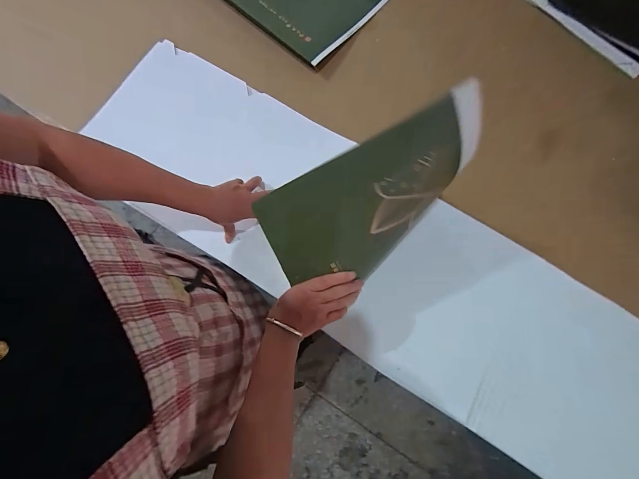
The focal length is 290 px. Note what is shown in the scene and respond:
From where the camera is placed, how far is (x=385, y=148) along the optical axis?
396 millimetres

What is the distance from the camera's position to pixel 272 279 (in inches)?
25.12

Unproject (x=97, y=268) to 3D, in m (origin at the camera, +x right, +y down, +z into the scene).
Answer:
(-0.148, 0.019, 0.194)

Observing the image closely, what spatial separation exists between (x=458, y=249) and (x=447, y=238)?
0.03 meters

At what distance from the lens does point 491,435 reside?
501 mm

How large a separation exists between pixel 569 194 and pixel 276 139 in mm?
738

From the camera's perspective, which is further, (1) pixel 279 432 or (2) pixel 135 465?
(1) pixel 279 432

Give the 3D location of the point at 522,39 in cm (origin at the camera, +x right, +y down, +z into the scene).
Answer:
(52.9, -52.3, 75.9)

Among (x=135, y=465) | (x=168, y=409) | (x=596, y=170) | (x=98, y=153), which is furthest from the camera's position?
(x=596, y=170)

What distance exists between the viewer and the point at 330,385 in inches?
48.46

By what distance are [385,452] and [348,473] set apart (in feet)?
0.58

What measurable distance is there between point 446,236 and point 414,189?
0.25 meters

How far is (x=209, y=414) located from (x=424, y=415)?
115.3cm

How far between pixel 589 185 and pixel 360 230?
25.04 inches

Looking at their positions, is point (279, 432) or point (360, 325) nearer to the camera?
point (279, 432)

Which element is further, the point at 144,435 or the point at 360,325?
the point at 360,325

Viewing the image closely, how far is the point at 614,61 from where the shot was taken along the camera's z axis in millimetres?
685

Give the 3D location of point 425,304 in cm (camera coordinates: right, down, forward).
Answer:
(22.3, 13.7, 61.2)

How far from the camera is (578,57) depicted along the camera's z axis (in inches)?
27.99

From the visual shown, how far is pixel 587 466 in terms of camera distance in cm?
46.2

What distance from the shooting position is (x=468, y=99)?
0.35 meters

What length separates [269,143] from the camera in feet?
2.33

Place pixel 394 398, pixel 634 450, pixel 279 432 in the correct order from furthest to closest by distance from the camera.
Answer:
pixel 394 398
pixel 634 450
pixel 279 432
